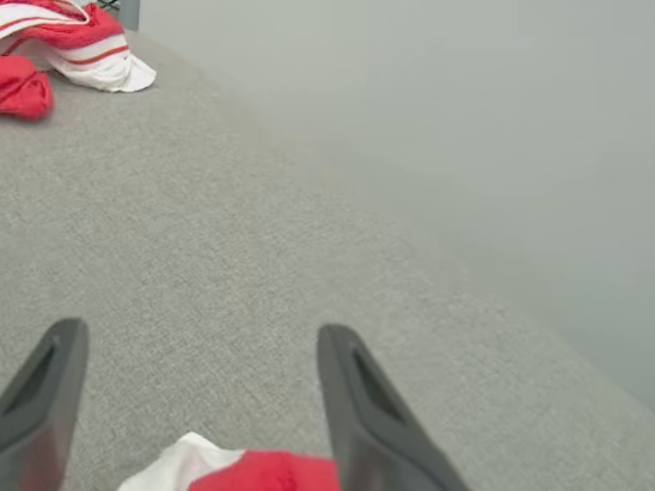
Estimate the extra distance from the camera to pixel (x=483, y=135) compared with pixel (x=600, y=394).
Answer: by 31.1 centimeters
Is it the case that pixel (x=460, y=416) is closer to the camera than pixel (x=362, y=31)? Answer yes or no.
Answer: yes
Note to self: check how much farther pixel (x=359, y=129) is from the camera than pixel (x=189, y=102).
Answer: Pixel (x=359, y=129) is farther by 30.6 centimeters.
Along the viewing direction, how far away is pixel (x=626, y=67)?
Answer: Pixel (x=626, y=67) sits about 55.1 centimeters away.
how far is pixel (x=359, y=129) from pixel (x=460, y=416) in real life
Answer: Somewhere around 52.5 centimeters.
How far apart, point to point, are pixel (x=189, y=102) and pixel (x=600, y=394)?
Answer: 33.7 centimeters or so.
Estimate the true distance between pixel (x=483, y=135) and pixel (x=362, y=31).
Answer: roughly 18.8 centimeters
